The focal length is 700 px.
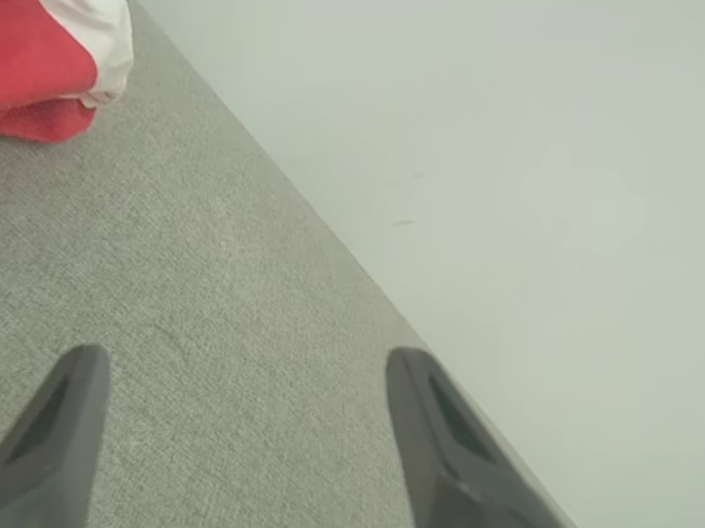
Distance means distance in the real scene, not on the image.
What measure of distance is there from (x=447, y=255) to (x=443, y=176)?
0.082m

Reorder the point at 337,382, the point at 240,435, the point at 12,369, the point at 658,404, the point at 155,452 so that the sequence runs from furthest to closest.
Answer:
the point at 658,404
the point at 337,382
the point at 240,435
the point at 155,452
the point at 12,369

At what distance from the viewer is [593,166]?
66.6 cm

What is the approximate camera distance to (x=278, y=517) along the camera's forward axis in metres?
0.243

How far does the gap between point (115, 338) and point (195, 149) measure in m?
0.149

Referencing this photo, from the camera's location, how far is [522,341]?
0.756 m

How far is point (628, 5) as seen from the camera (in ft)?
1.971

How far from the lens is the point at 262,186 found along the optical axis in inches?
15.36

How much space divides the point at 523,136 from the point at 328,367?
1.250 ft

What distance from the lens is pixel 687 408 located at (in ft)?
2.636

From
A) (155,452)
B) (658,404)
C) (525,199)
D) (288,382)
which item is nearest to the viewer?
(155,452)

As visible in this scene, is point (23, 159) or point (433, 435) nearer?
point (433, 435)

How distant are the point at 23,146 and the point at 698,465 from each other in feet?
2.771

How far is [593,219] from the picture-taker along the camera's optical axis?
2.265 feet

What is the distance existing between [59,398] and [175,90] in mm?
298

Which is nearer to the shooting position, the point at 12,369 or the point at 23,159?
the point at 12,369

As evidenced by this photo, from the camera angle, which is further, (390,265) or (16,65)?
(390,265)

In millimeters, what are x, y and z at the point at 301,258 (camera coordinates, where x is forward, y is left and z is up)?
(384, 29, 3)

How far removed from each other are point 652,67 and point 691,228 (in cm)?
15.9

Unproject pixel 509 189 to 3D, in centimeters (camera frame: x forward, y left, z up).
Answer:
(67.3, -13.7, 6.5)

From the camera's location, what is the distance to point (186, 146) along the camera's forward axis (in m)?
0.335

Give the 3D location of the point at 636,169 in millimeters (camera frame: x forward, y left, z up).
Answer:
(667, -242, 80)

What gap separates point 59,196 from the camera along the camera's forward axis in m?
0.229
